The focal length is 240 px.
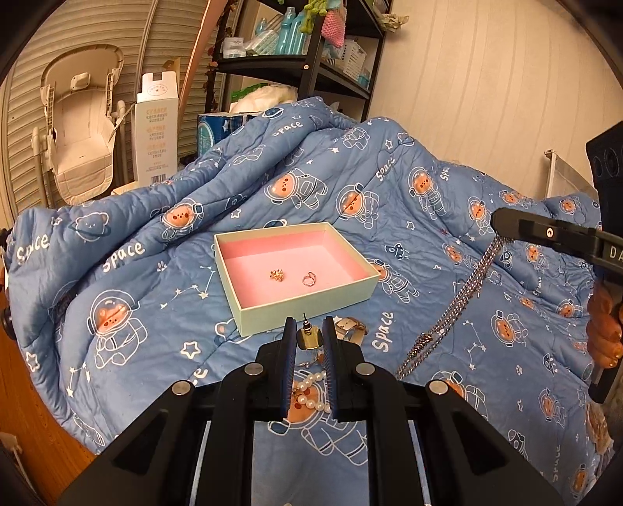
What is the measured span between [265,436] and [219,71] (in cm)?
115.4

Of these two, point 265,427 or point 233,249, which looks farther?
point 233,249

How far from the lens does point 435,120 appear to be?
1067 mm

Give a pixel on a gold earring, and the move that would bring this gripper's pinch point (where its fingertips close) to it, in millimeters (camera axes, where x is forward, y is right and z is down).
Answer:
[310,338], offset (-2, 0, 7)

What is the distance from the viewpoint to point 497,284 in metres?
0.476

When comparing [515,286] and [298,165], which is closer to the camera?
[298,165]

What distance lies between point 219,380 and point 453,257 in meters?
0.549

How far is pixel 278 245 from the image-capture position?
0.399m

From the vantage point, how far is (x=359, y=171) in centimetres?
46.3

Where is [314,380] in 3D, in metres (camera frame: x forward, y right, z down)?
(0.231, 0.003, 0.125)

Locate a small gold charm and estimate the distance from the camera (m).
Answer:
(277, 275), 0.349 m

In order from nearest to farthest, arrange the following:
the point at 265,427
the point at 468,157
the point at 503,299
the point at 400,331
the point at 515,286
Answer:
1. the point at 265,427
2. the point at 400,331
3. the point at 503,299
4. the point at 515,286
5. the point at 468,157

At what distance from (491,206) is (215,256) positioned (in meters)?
0.687

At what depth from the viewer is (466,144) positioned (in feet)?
3.430

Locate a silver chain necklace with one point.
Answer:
[460,300]

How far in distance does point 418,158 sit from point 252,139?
0.391m

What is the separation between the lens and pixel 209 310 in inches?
10.85

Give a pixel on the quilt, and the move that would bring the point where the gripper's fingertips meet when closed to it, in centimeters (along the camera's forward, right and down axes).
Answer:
(136, 292), offset (12.0, -22.8, 0.5)

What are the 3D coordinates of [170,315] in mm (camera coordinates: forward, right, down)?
(248, -170, 65)

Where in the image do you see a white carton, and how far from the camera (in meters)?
(158, 132), 0.438 meters

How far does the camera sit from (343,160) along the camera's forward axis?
0.440 m

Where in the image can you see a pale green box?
(304, 308)

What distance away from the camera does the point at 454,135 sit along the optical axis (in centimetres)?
105.9
